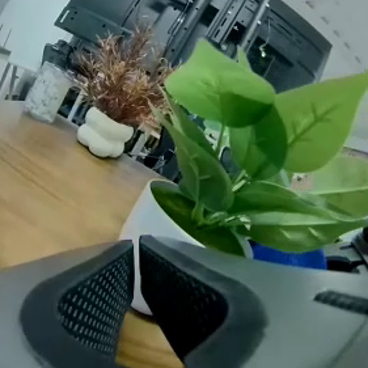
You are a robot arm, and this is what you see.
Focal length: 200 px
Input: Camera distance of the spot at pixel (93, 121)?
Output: 34.1 centimetres
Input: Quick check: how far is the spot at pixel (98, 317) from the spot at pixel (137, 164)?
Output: 44.5 centimetres
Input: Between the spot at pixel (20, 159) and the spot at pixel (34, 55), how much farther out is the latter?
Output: 140.7 centimetres
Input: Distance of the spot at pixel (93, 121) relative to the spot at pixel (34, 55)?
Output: 244.5 centimetres
